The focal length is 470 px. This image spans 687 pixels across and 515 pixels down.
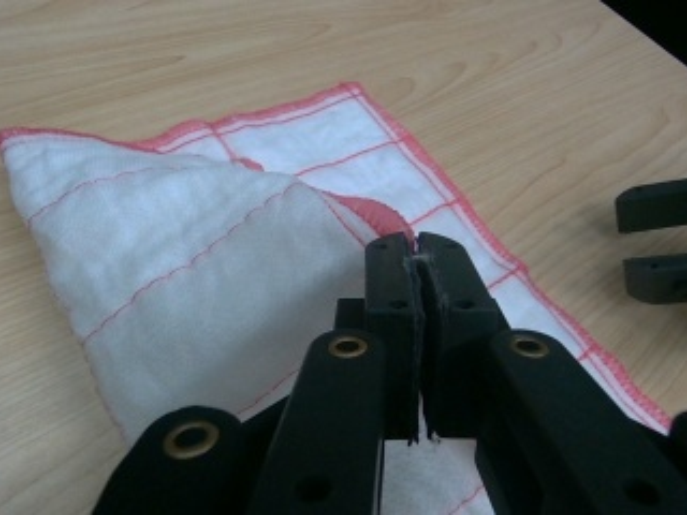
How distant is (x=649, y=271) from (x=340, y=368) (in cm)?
17.8

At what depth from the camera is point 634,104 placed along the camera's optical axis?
332 mm

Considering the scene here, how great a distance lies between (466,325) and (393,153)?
0.589ft

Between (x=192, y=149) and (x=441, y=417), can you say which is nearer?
(x=441, y=417)

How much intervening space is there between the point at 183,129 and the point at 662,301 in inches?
9.07

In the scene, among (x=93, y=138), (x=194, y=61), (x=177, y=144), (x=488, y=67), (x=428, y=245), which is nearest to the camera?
(x=428, y=245)

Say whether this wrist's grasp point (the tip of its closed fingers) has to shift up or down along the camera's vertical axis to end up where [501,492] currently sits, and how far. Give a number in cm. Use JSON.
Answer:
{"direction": "down", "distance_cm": 2.8}

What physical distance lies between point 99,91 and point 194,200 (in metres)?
0.096

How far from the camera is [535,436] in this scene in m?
0.055

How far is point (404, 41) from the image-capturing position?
306 millimetres

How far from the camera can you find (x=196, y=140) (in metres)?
0.221

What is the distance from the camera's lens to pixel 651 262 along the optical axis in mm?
191

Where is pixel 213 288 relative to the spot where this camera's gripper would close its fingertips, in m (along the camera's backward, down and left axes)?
(-0.047, 0.003, 0.059)

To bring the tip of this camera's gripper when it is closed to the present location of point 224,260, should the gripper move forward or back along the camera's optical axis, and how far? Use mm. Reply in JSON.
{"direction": "forward", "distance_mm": 52}

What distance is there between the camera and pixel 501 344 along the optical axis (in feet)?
0.237

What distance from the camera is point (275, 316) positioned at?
0.504 feet

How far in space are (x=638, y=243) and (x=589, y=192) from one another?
40 mm

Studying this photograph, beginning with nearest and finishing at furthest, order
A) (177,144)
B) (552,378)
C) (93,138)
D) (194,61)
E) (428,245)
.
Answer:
(552,378)
(428,245)
(93,138)
(177,144)
(194,61)

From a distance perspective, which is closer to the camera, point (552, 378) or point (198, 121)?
point (552, 378)

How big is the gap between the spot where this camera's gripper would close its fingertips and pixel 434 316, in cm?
3.0

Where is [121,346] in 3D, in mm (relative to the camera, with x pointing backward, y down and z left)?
(-151, 28, 71)

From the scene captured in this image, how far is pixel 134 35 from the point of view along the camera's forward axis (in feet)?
0.829

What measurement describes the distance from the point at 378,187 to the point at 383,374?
0.557 feet

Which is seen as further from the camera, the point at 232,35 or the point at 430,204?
the point at 232,35

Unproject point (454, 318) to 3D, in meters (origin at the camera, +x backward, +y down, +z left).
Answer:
(-0.078, 0.010, -0.019)

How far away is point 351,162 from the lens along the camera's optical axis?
0.234 m

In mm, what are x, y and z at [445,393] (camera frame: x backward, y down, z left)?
(-80, 24, -18)
